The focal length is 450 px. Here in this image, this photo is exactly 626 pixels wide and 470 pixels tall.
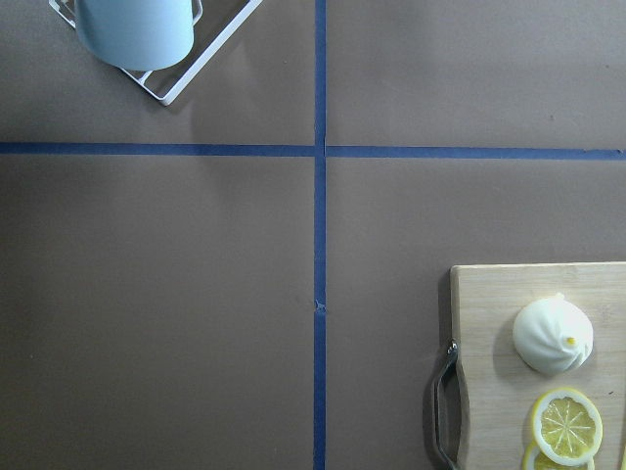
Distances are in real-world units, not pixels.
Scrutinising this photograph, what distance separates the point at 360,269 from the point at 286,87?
0.558ft

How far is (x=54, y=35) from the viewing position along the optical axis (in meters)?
0.39

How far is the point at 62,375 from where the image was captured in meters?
0.37

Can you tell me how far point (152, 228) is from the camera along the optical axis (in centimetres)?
38.2

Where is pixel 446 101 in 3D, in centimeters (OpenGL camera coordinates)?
(11.7, 12.0, -40.0)

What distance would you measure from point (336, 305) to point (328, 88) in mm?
188

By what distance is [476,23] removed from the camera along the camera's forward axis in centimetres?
40.6

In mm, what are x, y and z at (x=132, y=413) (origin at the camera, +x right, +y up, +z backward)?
(-147, -143, -370)

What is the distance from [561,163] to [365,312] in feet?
0.71

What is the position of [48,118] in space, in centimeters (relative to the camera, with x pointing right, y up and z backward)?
(-22.5, 10.1, -38.5)

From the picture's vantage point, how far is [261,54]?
15.59 inches

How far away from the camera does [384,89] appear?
1.307 feet

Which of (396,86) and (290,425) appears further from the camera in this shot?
(396,86)

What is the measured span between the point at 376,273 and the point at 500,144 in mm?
158

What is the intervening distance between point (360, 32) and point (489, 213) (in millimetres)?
195

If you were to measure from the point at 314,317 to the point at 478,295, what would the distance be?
0.14 metres

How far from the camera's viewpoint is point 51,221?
1.242 ft

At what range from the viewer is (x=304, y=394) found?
377 millimetres

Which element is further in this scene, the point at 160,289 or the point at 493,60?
the point at 493,60

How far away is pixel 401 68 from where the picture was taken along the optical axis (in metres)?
0.40

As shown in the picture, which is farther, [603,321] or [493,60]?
[493,60]
